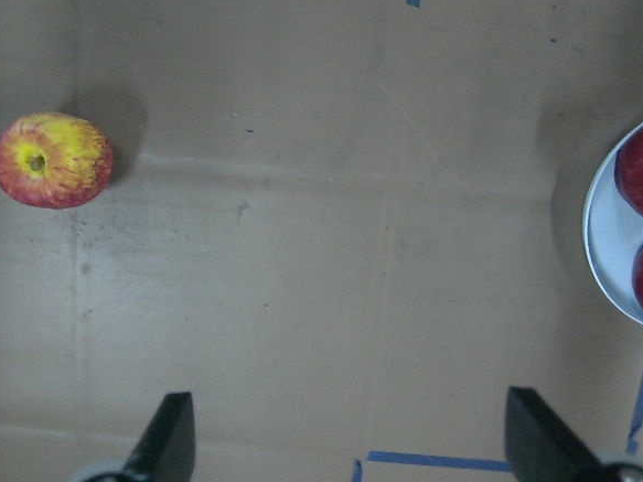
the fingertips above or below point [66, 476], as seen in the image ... Above.
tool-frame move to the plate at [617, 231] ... 23.4 centimeters right, then 2.4 centimeters up, then 25.0 centimeters forward.
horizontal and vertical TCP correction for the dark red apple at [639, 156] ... 21.7 centimeters right, then 8.3 centimeters up.
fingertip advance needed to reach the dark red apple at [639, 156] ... 20.2 centimeters.
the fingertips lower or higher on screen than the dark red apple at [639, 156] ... Lower.
